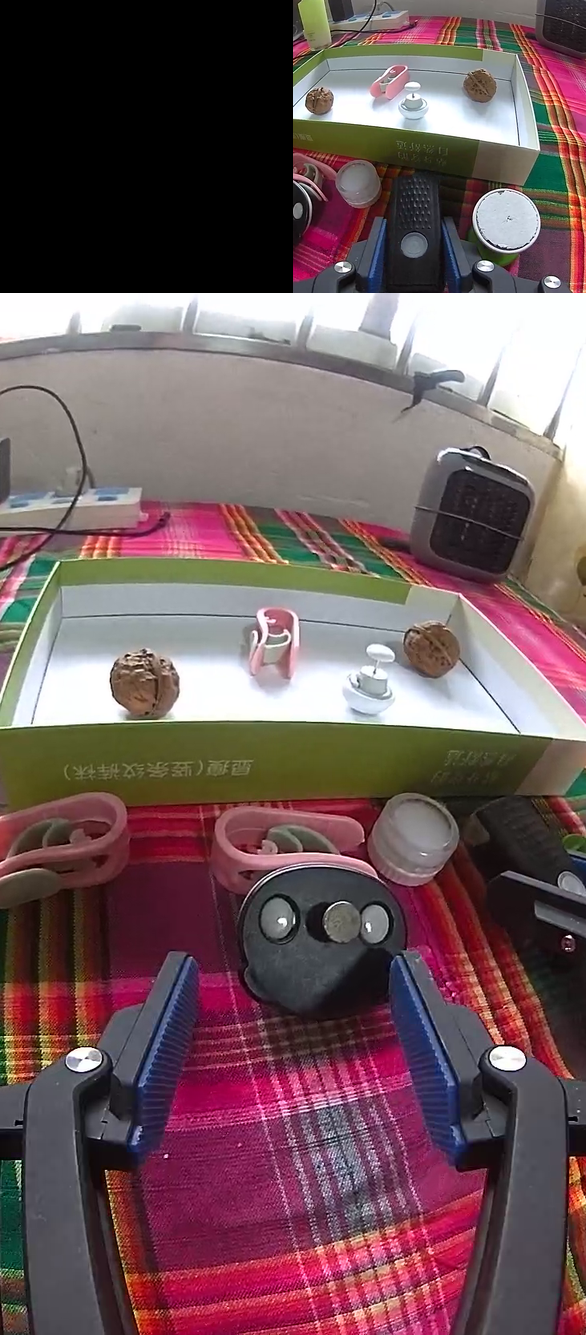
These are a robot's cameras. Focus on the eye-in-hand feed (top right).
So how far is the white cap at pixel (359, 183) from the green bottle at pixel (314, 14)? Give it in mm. 364mm
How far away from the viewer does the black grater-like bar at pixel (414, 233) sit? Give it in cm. 10.6cm
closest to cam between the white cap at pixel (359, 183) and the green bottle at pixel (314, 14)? the white cap
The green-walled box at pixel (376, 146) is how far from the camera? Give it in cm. 14.9cm
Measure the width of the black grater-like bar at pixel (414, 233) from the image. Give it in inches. 1.0in
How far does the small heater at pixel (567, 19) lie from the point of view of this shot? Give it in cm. 24.5cm
